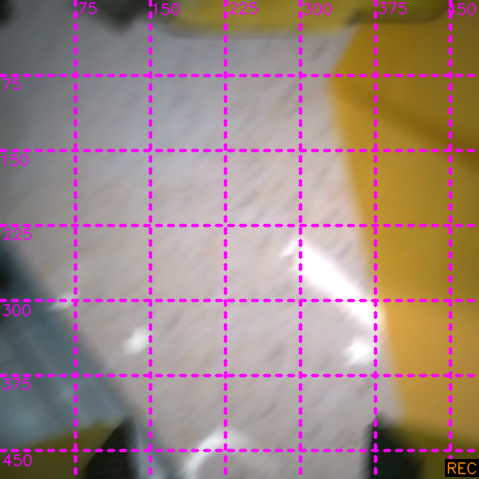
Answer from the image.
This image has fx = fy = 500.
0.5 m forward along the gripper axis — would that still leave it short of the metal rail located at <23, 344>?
No.

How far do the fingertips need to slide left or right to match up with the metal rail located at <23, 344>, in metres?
Left: 0.152 m.

